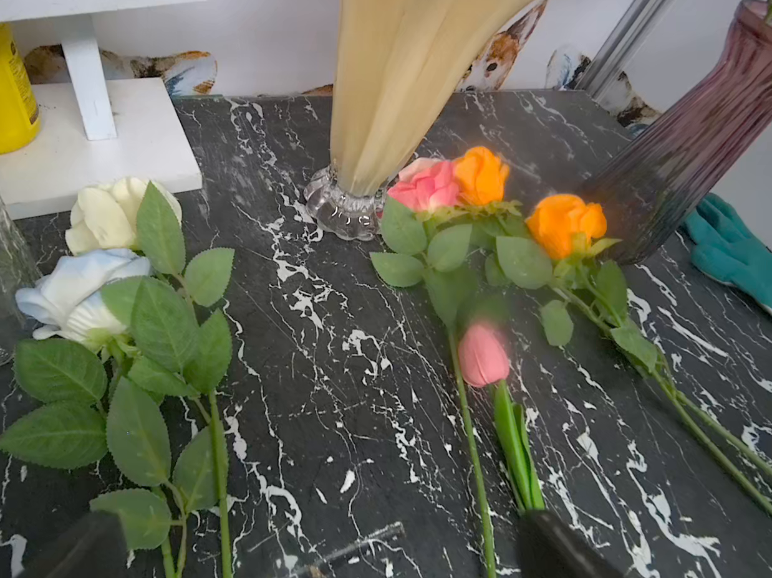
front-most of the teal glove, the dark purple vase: The dark purple vase
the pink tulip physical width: 35 mm
